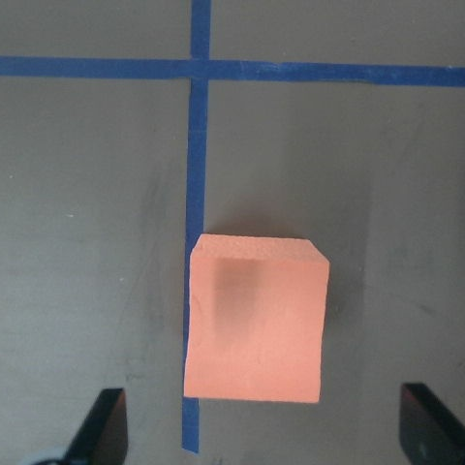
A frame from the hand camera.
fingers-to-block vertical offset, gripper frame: 32 millimeters up
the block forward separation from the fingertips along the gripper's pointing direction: 34 millimeters
